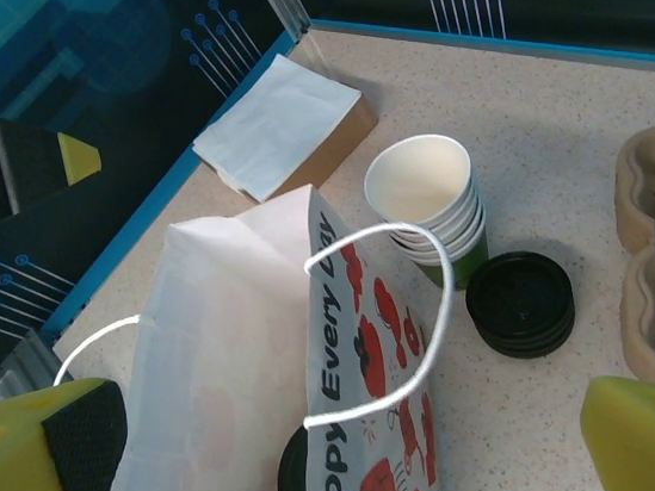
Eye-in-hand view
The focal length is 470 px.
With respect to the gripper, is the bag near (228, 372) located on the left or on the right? left
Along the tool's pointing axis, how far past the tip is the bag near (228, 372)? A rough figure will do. 20 centimetres
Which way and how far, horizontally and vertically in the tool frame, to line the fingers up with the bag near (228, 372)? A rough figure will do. left by 9 centimetres, down by 18 centimetres
